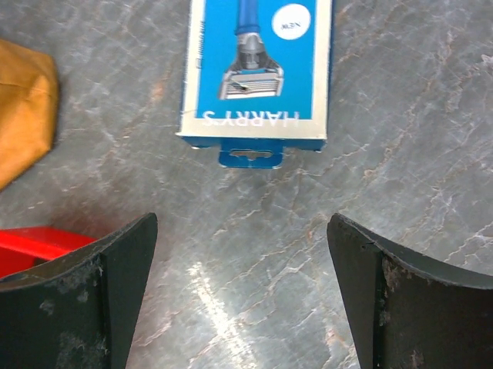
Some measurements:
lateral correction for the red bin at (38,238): left
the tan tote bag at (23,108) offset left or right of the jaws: left: 7.7 inches
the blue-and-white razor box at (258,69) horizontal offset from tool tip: right: 0.6 inches
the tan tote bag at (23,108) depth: 10.6 inches
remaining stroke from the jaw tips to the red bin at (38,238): 1.2 inches
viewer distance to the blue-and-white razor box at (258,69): 9.2 inches
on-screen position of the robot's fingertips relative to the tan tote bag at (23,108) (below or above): below
